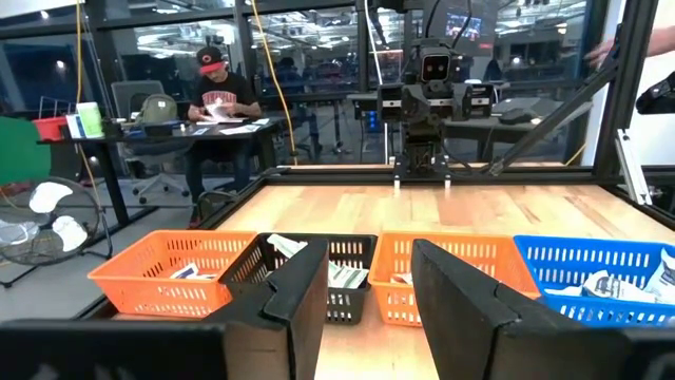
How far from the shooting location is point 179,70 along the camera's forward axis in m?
3.33

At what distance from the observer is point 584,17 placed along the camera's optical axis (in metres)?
2.61

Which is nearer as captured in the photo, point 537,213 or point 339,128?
point 537,213

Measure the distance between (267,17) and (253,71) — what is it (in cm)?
48.6

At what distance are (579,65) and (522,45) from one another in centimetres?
47.6

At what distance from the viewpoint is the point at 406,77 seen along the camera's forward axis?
1.889 feet

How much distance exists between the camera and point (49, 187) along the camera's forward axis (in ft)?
6.41

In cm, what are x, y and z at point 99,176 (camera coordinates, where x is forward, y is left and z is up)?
(244.4, 174.1, 12.3)

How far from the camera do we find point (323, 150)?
3.35 m

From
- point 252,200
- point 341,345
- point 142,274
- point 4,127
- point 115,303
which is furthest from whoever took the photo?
point 4,127

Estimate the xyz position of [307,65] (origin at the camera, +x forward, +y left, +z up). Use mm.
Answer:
(3142, 305, 1177)

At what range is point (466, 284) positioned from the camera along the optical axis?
7.2 centimetres

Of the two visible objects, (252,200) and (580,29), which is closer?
(252,200)

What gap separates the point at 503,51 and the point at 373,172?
2.58 m

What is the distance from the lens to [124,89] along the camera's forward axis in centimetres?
281.2

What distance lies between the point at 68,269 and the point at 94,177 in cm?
70.4

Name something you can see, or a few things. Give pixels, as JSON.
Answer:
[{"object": "person", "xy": [215, 100]}]

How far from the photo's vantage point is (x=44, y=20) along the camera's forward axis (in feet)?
9.70
